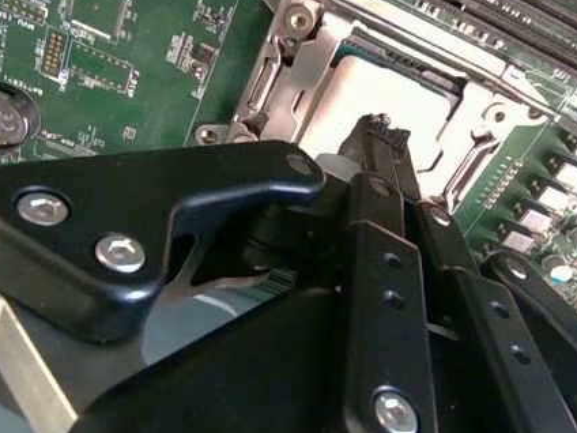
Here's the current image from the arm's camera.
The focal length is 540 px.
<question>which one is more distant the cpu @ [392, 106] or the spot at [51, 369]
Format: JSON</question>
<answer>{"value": "cpu @ [392, 106]"}</answer>
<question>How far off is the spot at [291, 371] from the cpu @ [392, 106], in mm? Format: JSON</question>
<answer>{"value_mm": 111}</answer>
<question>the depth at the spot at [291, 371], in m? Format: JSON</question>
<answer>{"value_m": 0.07}</answer>
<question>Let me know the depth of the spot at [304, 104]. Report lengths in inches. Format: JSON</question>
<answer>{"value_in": 7}</answer>
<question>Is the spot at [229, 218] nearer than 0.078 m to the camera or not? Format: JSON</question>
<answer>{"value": false}</answer>
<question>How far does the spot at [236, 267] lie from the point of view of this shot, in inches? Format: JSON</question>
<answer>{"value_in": 4}</answer>
